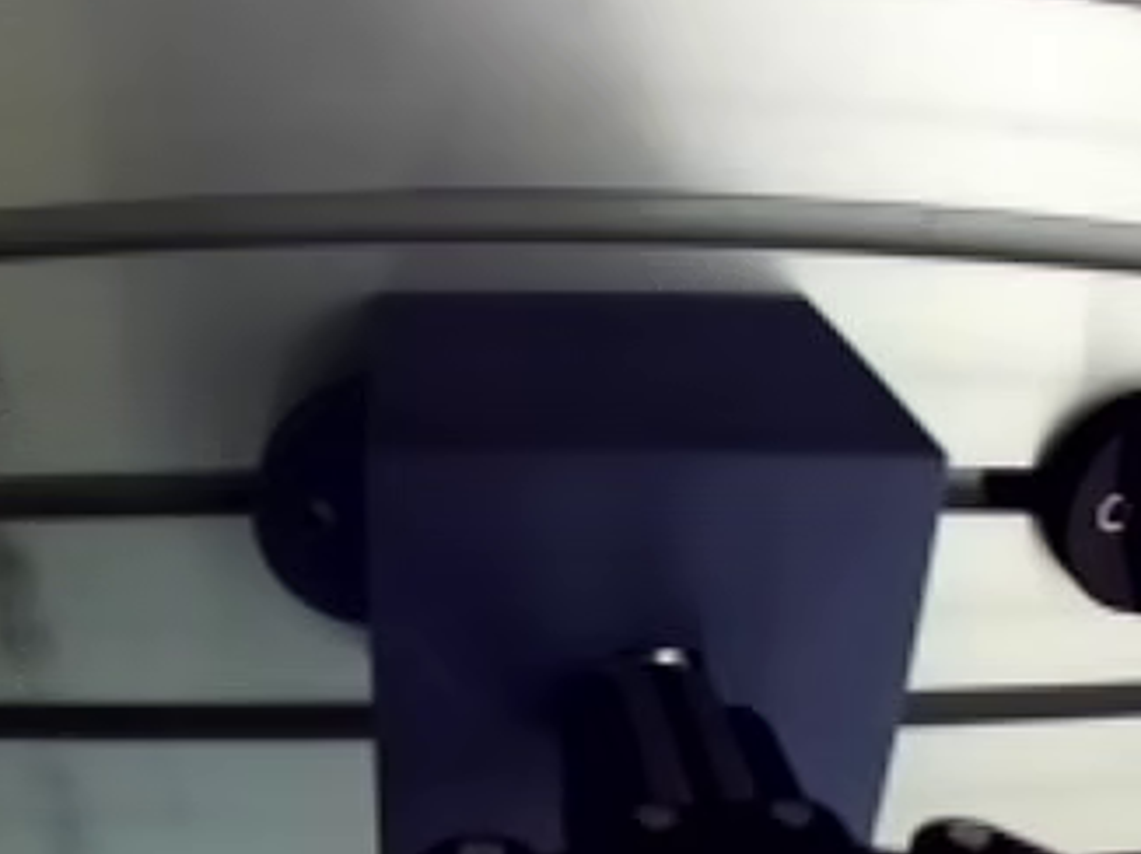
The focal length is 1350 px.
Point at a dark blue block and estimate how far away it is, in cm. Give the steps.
Pixel: (656, 477)
Edges: (369, 580), (925, 555)
Size in pixels = √((925 - 369)² + (580 - 555)²) = 557 px
Real size ≈ 7.3 cm
Distance from the camera = focal length × real size / size in pixels = 1350 × 7.3 / 557 = 17.7 cm
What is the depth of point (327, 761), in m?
0.271
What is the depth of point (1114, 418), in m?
0.229
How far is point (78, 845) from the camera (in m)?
0.282
